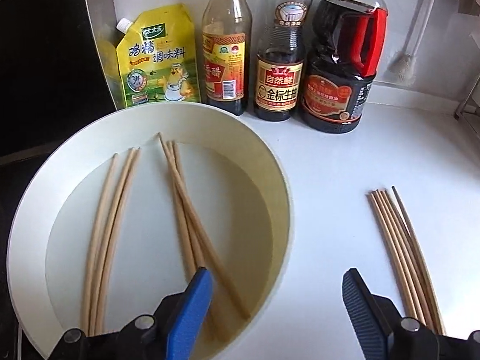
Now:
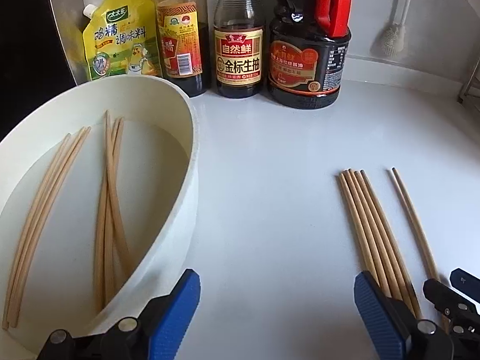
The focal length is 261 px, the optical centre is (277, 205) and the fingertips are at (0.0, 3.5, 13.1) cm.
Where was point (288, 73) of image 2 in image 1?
[324, 104]
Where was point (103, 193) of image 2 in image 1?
[179, 212]
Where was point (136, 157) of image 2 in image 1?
[201, 179]
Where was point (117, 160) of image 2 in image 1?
[184, 181]
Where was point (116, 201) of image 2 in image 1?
[198, 220]
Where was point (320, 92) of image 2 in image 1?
[347, 120]
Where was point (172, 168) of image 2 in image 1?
[242, 191]
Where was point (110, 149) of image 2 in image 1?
[175, 170]
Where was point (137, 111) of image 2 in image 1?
[192, 135]
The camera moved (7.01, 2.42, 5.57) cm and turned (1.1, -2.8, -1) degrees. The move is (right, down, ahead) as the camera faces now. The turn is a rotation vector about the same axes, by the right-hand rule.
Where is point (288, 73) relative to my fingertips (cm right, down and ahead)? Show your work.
Match in image 1: (324, 104)
Lens distortion: large, but it has little effect on this depth
Without the rotation = (324, 104) rotated by (-1.1, 2.8, 1) degrees = (339, 110)
Shift in x = 339 - 288 = 51 px
Pixels from centre = 339 - 277 = 62 px
Depth = (focal length * move right - pixels from centre * move ahead) / shift = (261 * 7.01 - 62 * 5.57) / 51 = (1829.61 - 345.34) / 51 = 1484.27 / 51 = 29.1 cm
Right of the camera: about 1.4 cm
Down from the camera: about -16.2 cm
From the fingertips = (right, down, depth) - fingertips = (1.4, -16.2, 29.1) - (0.0, 3.5, 13.1) = (1.4, -19.7, 16.0) cm
Between the fingers? no
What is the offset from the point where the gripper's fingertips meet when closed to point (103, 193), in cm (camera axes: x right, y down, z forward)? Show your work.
Match in image 1: (179, 212)
Lens distortion: too large to triangulate
Estimated depth: about 19.6 cm
Right of the camera: about -15.6 cm
Down from the camera: about -1.0 cm
From the fingertips = (right, down, depth) - fingertips = (-15.6, -1.0, 19.6) - (0.0, 3.5, 13.1) = (-15.6, -4.5, 6.5) cm
Between the fingers? no
